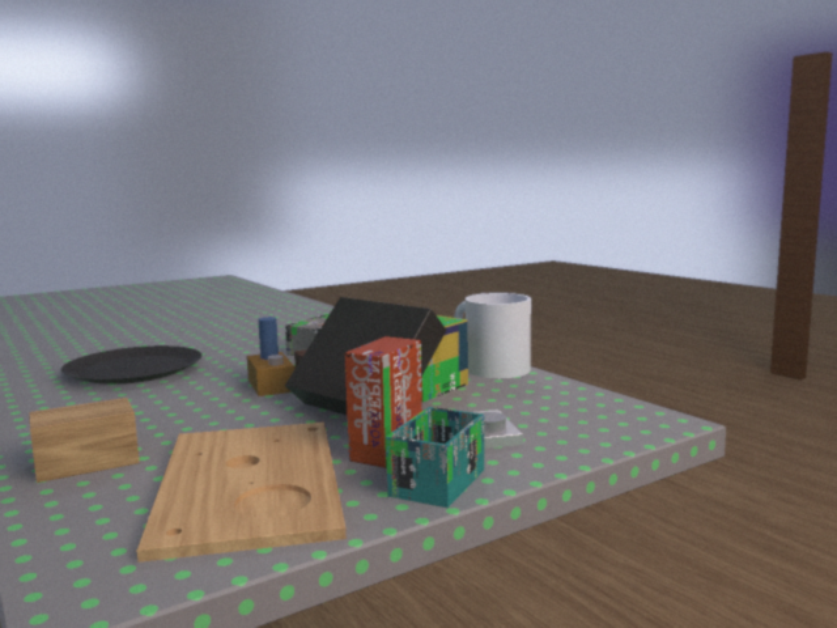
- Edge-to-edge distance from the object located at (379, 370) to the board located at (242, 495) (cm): 1.4
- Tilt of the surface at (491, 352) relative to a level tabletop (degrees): 90
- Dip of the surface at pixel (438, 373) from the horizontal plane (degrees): 90
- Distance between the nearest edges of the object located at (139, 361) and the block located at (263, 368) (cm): 7.6
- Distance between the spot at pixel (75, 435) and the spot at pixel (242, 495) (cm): 15.2
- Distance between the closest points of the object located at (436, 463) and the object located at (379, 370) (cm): 2.3
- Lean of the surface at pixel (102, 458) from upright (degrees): 0
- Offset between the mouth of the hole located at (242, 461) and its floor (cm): 0.7
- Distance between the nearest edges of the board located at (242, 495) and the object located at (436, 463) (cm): 3.4
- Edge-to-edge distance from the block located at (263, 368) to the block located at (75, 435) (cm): 15.5
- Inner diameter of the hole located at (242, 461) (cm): 2.6
